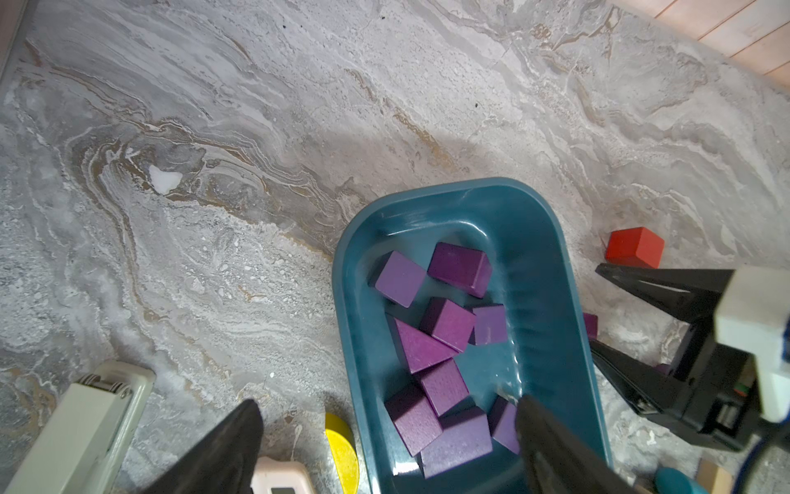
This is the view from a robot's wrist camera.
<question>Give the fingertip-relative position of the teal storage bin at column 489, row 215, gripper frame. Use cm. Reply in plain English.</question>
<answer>8.5 centimetres to the right, 0.9 centimetres up and 15.8 centimetres forward to reach the teal storage bin at column 489, row 215.</answer>
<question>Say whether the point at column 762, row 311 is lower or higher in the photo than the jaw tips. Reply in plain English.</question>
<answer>In the photo, the point at column 762, row 311 appears higher than the jaw tips.</answer>
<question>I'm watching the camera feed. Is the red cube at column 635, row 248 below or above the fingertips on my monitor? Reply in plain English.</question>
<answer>The red cube at column 635, row 248 appears above the fingertips in the photo.</answer>
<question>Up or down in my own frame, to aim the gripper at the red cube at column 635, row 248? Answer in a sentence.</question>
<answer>In gripper coordinates, the vertical direction toward the red cube at column 635, row 248 is down.</answer>
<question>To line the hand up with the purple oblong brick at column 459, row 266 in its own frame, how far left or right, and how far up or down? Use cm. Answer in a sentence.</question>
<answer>In the gripper frame, pointing the fingers straight at the purple oblong brick at column 459, row 266 calls for a shift of 5.8 centimetres to the right and 2.5 centimetres down.</answer>
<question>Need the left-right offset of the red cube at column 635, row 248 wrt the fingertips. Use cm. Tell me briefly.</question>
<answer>Probably 23.0 centimetres to the right.</answer>
